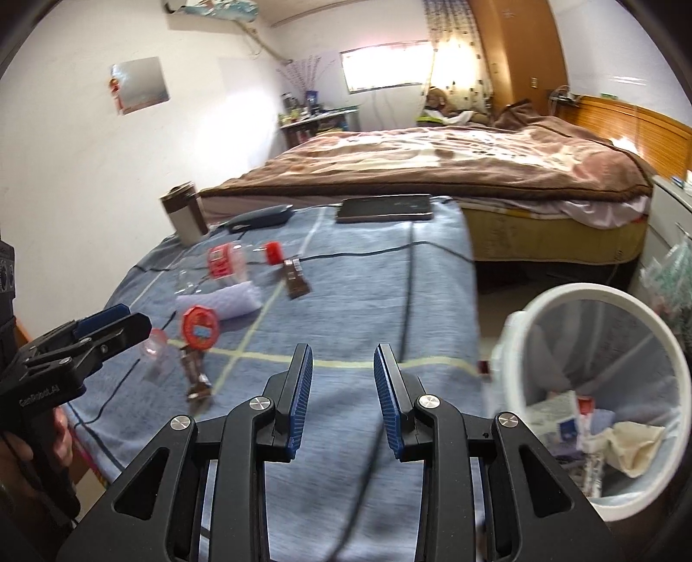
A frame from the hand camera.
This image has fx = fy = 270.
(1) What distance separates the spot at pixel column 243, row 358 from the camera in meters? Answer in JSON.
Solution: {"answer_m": 0.24}
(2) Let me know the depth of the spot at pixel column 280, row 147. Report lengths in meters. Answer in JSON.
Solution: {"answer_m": 2.40}
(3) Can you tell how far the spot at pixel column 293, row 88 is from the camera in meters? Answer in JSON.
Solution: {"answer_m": 2.35}
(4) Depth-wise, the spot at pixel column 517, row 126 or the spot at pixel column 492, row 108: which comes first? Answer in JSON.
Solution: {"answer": "spot at pixel column 517, row 126"}
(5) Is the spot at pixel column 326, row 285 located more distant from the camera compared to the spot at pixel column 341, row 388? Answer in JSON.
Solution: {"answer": true}
